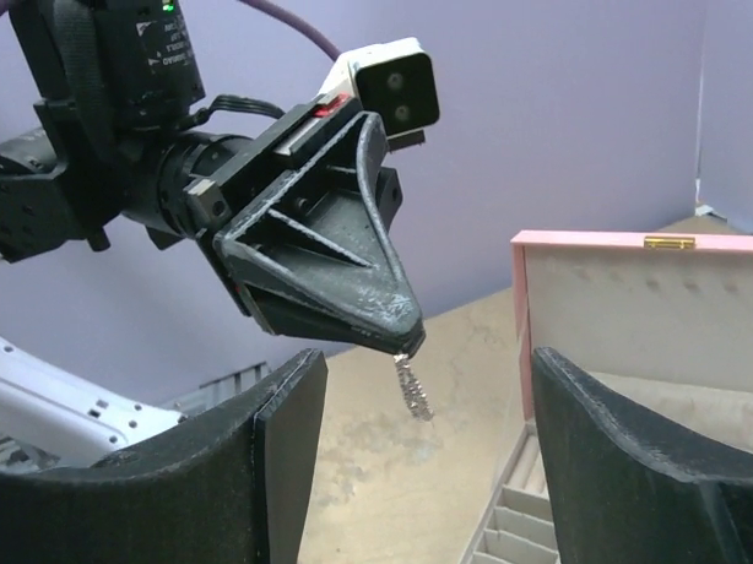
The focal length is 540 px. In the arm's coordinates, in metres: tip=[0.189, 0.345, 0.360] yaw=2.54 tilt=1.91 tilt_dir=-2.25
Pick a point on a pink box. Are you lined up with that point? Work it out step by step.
Pink box: at (714, 324)
Where the gripper would land if lowered straight down: below the image
Gap right in the image ≈ 0.171 m
Gap up in the image ≈ 0.195 m
Image right, in the arm's axes = (cos(yaw), sin(yaw)) = (cos(2.54), sin(2.54)) = (-0.824, 0.566)
Image up, in the arm's axes = (-sin(yaw), cos(yaw)) = (-0.566, -0.824)
Move = gap right · image right + gap up · image up = 0.171 · (-0.824, 0.566) + 0.195 · (-0.566, -0.824) = (-0.251, -0.064) m
New position = tip + move = (0.189, 0.345) + (-0.251, -0.064) = (-0.062, 0.281) m
Length of the move = √((-0.251)² + (-0.064)²) = 0.259 m
Lined up (within 0.02 m)? 0.259 ≥ 0.02, so no
